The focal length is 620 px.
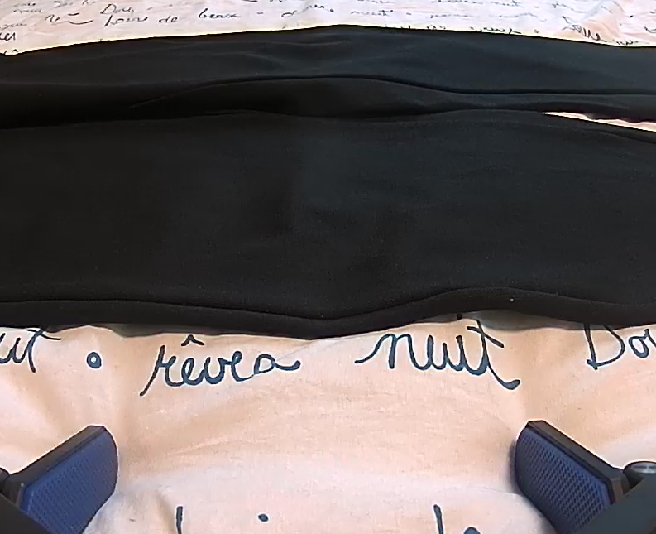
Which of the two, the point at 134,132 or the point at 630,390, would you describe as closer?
the point at 630,390

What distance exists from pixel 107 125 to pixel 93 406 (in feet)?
0.579

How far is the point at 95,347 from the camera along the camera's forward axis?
0.533ft

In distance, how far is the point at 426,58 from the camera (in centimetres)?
34.3

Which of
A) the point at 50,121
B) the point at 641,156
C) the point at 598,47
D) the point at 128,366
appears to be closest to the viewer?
the point at 128,366

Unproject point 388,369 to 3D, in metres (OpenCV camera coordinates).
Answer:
(0.015, 0.026, 0.156)

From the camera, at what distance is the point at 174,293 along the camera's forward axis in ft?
0.571

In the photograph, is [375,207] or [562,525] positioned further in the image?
[375,207]

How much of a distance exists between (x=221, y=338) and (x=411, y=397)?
0.054 metres

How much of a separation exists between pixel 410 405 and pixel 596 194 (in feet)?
0.424

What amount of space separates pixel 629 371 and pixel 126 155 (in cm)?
21.0

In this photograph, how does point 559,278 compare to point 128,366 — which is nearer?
point 128,366

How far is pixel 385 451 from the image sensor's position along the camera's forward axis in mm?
136

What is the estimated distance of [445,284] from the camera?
17.7 centimetres

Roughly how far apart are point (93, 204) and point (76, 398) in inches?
3.68

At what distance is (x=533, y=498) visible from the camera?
121 mm

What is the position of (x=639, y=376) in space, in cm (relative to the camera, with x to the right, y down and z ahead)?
(8.5, 2.9, 15.0)

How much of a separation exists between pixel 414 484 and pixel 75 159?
0.659 feet

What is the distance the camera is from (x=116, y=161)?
9.72 inches

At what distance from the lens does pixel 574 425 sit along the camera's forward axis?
0.466ft

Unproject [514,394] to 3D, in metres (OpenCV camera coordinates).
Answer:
(0.048, 0.033, 0.153)

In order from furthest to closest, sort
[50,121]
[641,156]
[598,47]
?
[598,47], [50,121], [641,156]

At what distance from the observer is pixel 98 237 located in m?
0.202
